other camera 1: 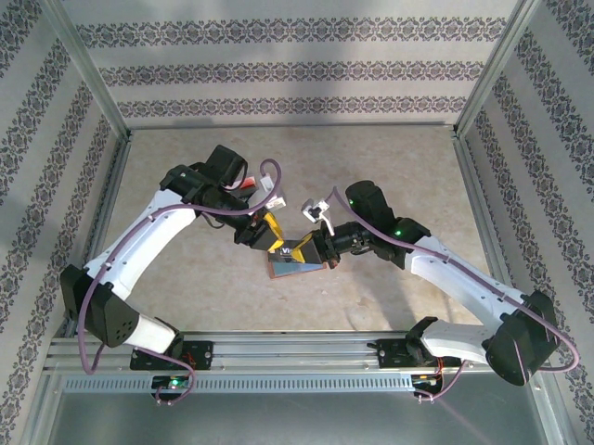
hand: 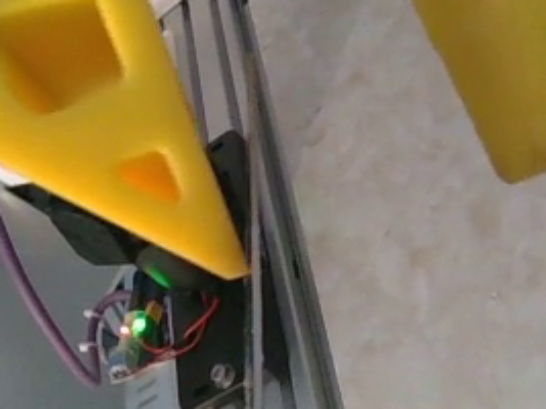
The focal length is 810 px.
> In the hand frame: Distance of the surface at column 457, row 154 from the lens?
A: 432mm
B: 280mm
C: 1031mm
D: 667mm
A
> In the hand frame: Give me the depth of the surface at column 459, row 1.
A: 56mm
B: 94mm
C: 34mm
B
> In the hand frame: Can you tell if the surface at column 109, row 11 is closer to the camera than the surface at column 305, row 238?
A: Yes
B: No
A
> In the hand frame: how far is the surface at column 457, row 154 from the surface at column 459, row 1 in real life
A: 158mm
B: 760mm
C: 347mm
C
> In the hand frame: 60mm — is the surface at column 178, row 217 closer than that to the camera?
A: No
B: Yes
A
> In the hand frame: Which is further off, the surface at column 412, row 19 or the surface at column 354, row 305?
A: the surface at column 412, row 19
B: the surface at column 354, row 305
A
